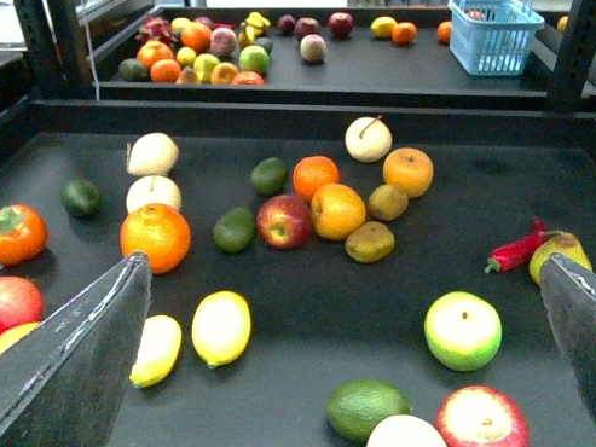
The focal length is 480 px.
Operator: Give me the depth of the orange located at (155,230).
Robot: approx. 64.4 centimeters
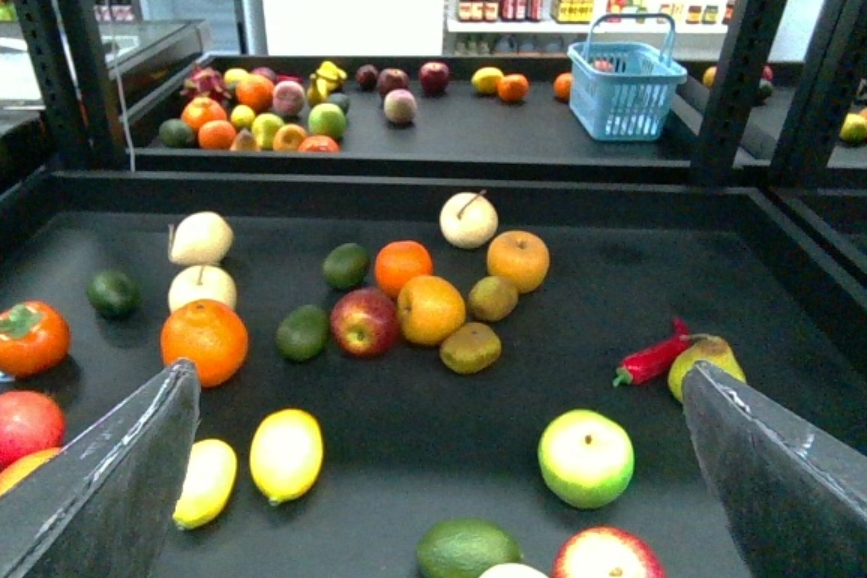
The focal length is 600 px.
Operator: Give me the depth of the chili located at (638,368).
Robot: approx. 67.5 centimeters
